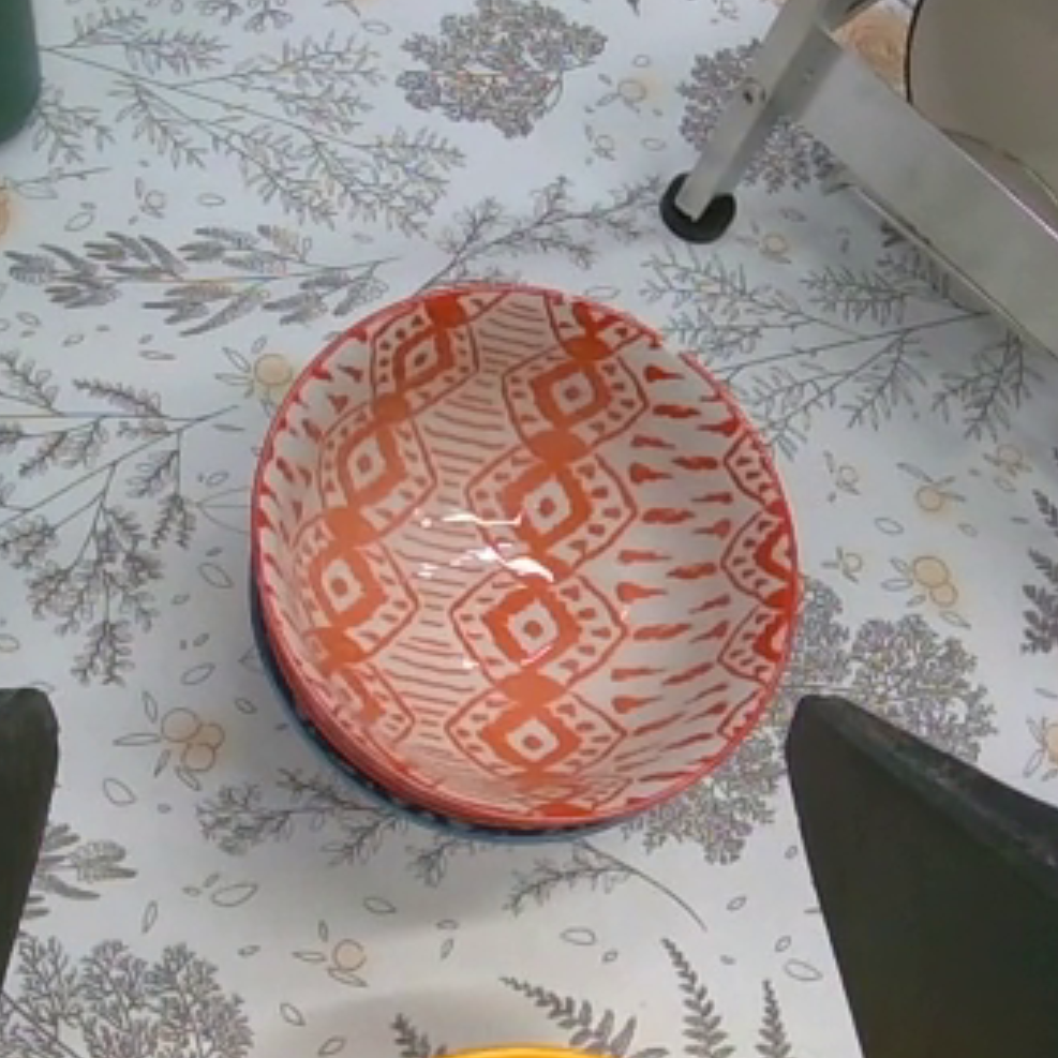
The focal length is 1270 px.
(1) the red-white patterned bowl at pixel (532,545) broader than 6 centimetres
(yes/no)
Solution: Yes
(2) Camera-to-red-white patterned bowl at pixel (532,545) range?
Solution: That's 30.9 centimetres.
